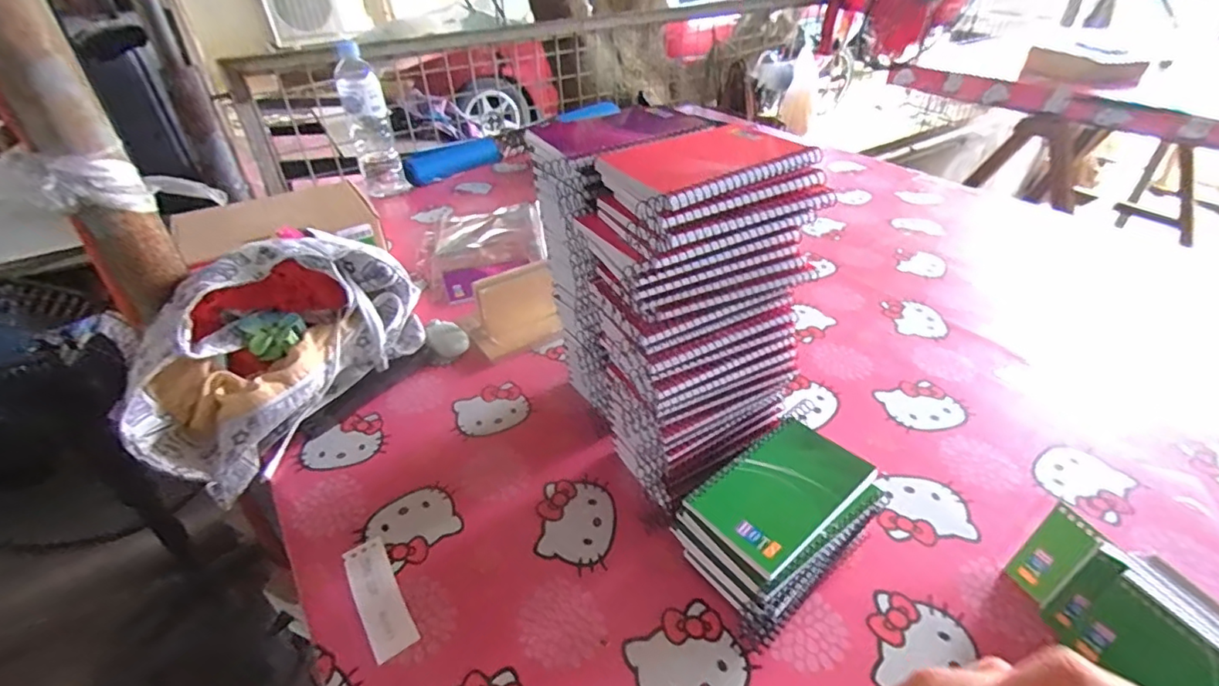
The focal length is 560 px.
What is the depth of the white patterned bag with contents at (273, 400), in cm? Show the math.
Endpoints: (135, 457), (378, 247)
True size ≈ 35.0 cm
Size in the image = √((378 - 135)² + (457 - 247)²) = 321 px
Depth = focal length × true size / size in the image = 560 × 35.0 / 321 = 61.1 cm
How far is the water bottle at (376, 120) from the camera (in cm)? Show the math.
Endpoints: (345, 40), (390, 196)
True size ≈ 30.8 cm
Size in the image = √((390 - 345)² + (196 - 40)²) = 162 px
Depth = focal length × true size / size in the image = 560 × 30.8 / 162 = 106.5 cm
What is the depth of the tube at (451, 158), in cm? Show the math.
Endpoints: (404, 173), (498, 143)
True size ≈ 21.0 cm
Size in the image = √((498 - 404)² + (173 - 143)²) = 99 px
Depth = focal length × true size / size in the image = 560 × 21.0 / 99 = 118.8 cm
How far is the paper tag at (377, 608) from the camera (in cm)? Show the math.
Endpoints: (356, 546), (399, 654)
True size ≈ 9.2 cm
Size in the image = √((399 - 356)² + (654 - 546)²) = 116 px
Depth = focal length × true size / size in the image = 560 × 9.2 / 116 = 44.4 cm
